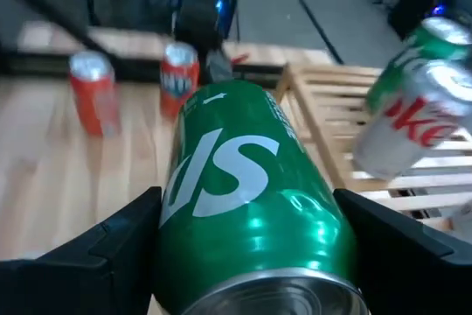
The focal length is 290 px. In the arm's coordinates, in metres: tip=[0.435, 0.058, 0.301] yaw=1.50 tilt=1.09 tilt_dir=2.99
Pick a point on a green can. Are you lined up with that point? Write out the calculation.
Green can: at (256, 250)
Spot straight below the gripper: (260, 203)
Offset right in the picture ~ -0.010 m
Offset up in the picture ~ -0.031 m
Picture right, in the arm's axes = (cos(yaw), sin(yaw)) = (cos(1.50), sin(1.50)) = (0.071, 0.997)
Picture up, in the arm's axes = (-sin(yaw), cos(yaw)) = (-0.997, 0.071)
Move = offset right * picture right + offset up * picture up = -0.010 * (0.071, 0.997) + (-0.031) * (-0.997, 0.071) = (0.030, -0.012) m
Goal = tip + move = (0.435, 0.058) + (0.030, -0.012) = (0.465, 0.046) m
Length of the move = sqrt(0.030**2 + (-0.012)**2) = 0.032 m
Lined up (within 0.02 m)? 0.032 >= 0.02, so no
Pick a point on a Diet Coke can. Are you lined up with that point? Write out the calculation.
Diet Coke can: at (442, 93)
Spot straight below the gripper: (260, 203)
Offset right in the picture ~ 0.165 m
Offset up in the picture ~ 0.131 m
Picture right, in the arm's axes = (cos(yaw), sin(yaw)) = (cos(1.50), sin(1.50)) = (0.071, 0.997)
Picture up, in the arm's axes = (-sin(yaw), cos(yaw)) = (-0.997, 0.071)
Move = offset right * picture right + offset up * picture up = 0.165 * (0.071, 0.997) + 0.131 * (-0.997, 0.071) = (-0.119, 0.174) m
Goal = tip + move = (0.435, 0.058) + (-0.119, 0.174) = (0.316, 0.232) m
Length of the move = sqrt((-0.119)**2 + 0.174**2) = 0.211 m
Lined up (within 0.02 m)? 0.211 >= 0.02, so no
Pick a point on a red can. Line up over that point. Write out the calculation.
Red can: at (91, 71)
Spot straight below the gripper: (260, 203)
Offset right in the picture ~ -0.187 m
Offset up in the picture ~ 0.290 m
Picture right, in the arm's axes = (cos(yaw), sin(yaw)) = (cos(1.50), sin(1.50)) = (0.071, 0.997)
Picture up, in the arm's axes = (-sin(yaw), cos(yaw)) = (-0.997, 0.071)
Move = offset right * picture right + offset up * picture up = -0.187 * (0.071, 0.997) + 0.290 * (-0.997, 0.071) = (-0.302, -0.166) m
Goal = tip + move = (0.435, 0.058) + (-0.302, -0.166) = (0.133, -0.108) m
Length of the move = sqrt((-0.302)**2 + (-0.166)**2) = 0.345 m
Already lined up (within 0.02 m)? 0.345 >= 0.02, so no
